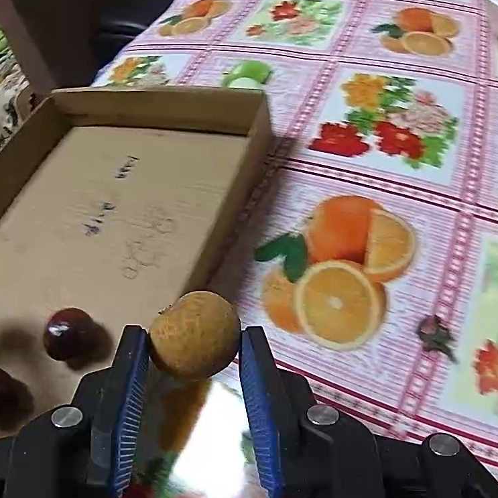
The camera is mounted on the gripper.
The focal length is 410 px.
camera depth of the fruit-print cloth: 235 mm
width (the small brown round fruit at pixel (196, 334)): 28 mm
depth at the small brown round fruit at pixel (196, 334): 113 mm
